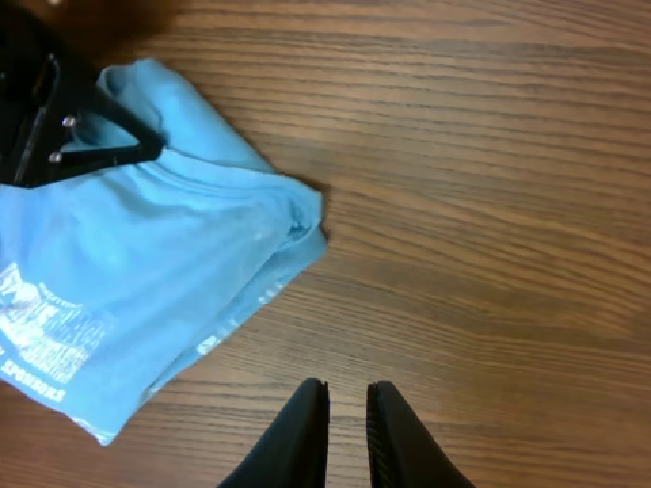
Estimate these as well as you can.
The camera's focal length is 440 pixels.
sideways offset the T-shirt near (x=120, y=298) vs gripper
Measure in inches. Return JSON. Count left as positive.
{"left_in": 6.1}

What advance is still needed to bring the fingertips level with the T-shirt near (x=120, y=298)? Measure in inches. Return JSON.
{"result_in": 7.2}

